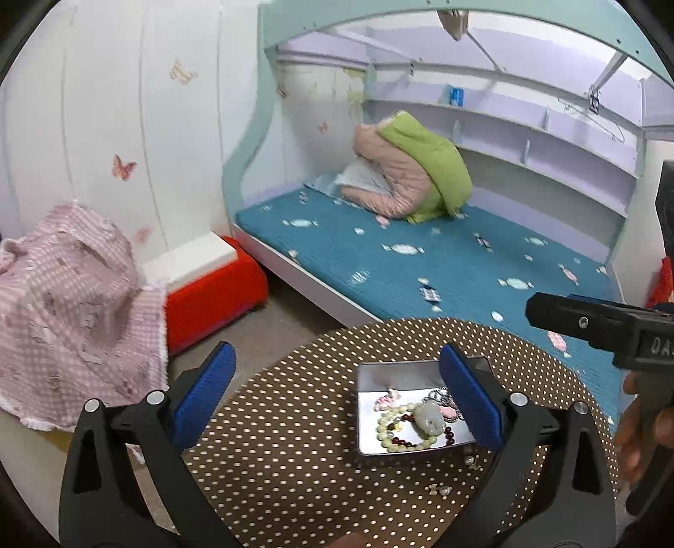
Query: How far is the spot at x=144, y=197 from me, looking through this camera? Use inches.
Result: 37.0 inches
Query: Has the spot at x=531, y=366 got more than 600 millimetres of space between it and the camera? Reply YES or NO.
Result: NO
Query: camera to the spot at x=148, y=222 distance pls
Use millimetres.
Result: 1004 millimetres
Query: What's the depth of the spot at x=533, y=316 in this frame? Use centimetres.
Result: 10.7 centimetres
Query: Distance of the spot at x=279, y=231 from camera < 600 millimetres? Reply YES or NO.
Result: NO
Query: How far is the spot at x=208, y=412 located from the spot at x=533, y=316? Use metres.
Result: 0.159 metres
